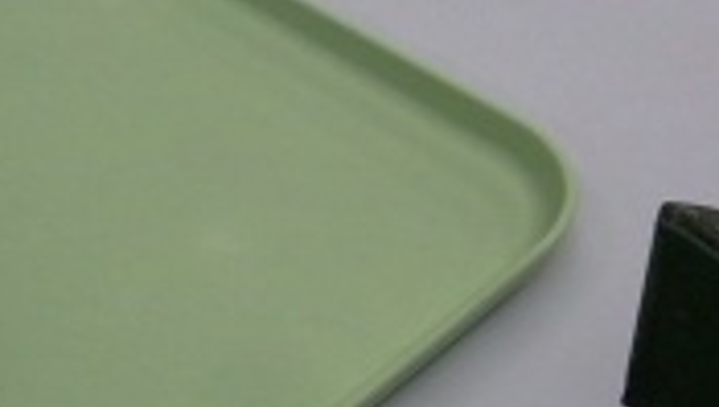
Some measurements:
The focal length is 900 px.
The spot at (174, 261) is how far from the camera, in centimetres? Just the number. 22.9
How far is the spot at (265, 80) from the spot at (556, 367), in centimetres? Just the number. 12.9
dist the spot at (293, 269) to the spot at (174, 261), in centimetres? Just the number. 3.1
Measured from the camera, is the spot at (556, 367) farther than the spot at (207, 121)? Nope
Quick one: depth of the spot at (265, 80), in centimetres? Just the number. 28.2
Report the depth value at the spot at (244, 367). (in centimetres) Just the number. 20.5
